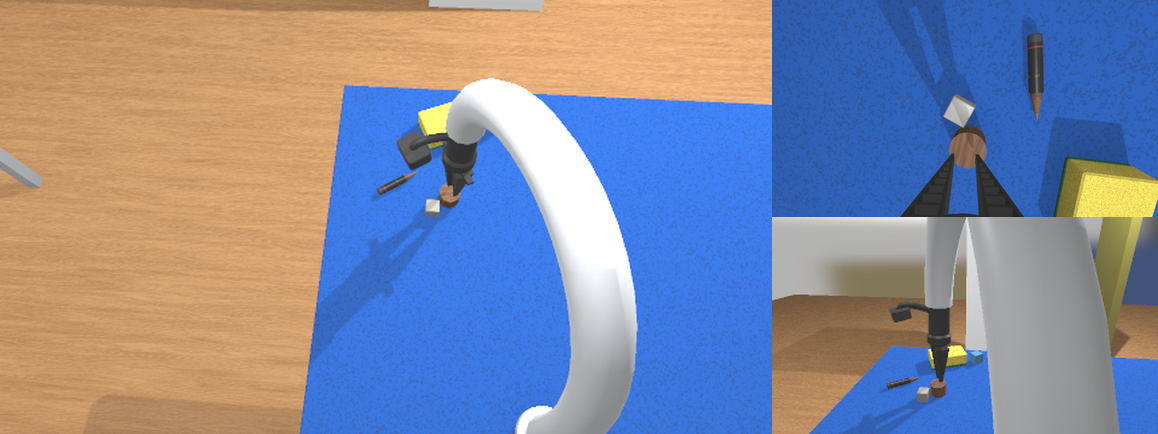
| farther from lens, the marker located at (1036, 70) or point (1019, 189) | point (1019, 189) |
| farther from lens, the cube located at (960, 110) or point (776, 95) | point (776, 95) |
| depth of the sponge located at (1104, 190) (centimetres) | 17.0 |
